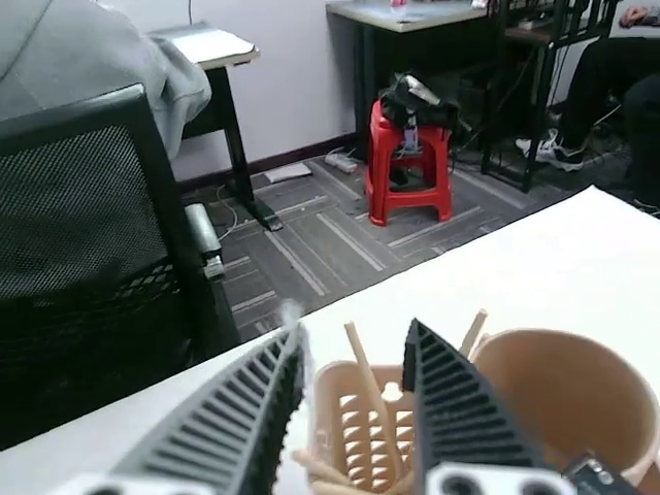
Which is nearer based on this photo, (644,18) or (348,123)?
(644,18)

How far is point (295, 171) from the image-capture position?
1963 millimetres

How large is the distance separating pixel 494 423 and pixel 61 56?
615mm

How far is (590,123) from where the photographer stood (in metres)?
1.77

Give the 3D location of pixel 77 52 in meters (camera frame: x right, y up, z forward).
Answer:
(-0.285, 0.224, 0.552)

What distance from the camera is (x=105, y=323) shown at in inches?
24.65

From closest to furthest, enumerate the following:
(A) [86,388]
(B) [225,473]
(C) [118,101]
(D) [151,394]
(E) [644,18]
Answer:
(B) [225,473] → (D) [151,394] → (C) [118,101] → (A) [86,388] → (E) [644,18]

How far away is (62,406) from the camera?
2.084ft

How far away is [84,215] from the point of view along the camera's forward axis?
545 mm

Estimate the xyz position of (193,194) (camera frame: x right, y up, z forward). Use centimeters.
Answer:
(-51.3, 19.5, 189.6)

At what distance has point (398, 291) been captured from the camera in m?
0.47

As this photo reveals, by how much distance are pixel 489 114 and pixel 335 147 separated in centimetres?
68.8

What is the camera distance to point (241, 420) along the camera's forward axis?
0.296 feet

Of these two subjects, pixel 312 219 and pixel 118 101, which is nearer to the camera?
pixel 118 101

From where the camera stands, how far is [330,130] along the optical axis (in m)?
2.22

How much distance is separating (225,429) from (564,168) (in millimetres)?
2069

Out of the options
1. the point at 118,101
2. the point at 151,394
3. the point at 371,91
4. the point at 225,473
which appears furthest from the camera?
the point at 371,91

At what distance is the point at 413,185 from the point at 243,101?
78.9 cm

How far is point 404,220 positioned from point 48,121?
136.2 cm

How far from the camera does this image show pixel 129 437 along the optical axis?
1.185ft

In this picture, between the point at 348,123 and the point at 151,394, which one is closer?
the point at 151,394

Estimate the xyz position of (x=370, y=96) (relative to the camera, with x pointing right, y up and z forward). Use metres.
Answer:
(0.207, 0.596, 1.913)

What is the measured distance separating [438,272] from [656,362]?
0.20 metres
